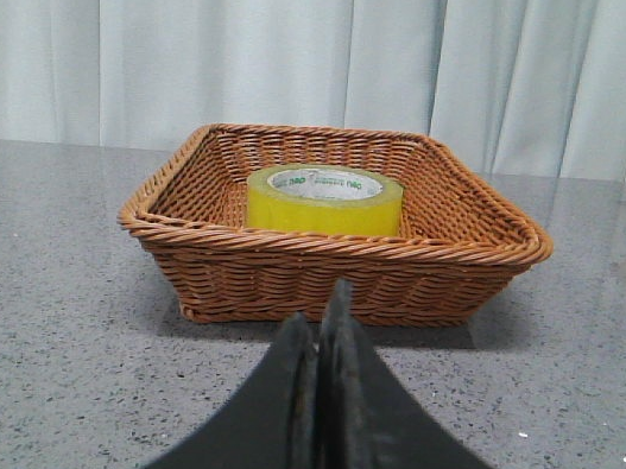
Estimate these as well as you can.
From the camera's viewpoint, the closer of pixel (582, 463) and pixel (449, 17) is pixel (582, 463).
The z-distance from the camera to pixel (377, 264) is 30.5 cm.
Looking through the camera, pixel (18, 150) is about 73.3 cm away.
